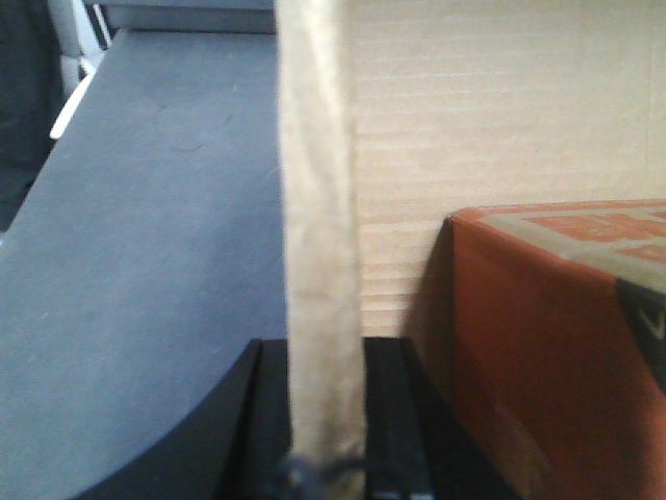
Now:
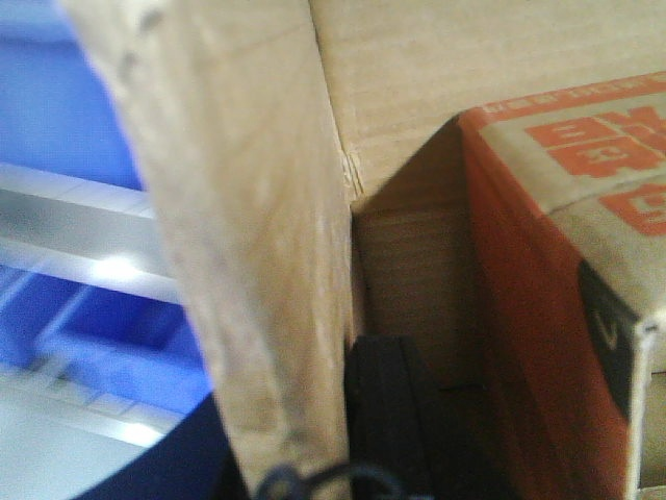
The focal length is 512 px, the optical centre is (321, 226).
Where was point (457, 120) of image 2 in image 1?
[451, 216]
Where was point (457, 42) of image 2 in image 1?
[455, 152]
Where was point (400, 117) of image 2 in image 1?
[400, 210]
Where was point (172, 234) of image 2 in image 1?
moved
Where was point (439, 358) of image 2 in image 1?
hidden
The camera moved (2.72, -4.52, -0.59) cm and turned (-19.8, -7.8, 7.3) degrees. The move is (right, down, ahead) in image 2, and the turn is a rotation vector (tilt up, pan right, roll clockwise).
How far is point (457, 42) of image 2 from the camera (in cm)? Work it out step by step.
Match in image 1: (455, 152)
Lens distortion: small
Corrected for the turn = (455, 152) rotated by (19.8, 7.8, -7.3) degrees = (531, -81)
Parallax in y = -81 - 42 = -123 px
Pixels from centre = -81 - 226 = -307 px
Depth = (focal length * move down - pixels from centre * move ahead) / parallax = (512 * (-4.52) - (-307) * (-0.59)) / (-123) = (-2314.24 - 181.13) / (-123) = -2495.37 / (-123) = 20.3 cm
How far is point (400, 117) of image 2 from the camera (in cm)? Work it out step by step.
Match in image 1: (400, 210)
Lens distortion: small
Corrected for the turn = (400, 210) rotated by (19.8, 7.8, -7.3) degrees = (468, 4)
Parallax in y = 4 - 117 = -113 px
Pixels from centre = 4 - 226 = -222 px
Depth = (focal length * move down - pixels from centre * move ahead) / parallax = (512 * (-4.52) - (-222) * (-0.59)) / (-113) = (-2314.24 - 130.98) / (-113) = -2445.22 / (-113) = 21.6 cm
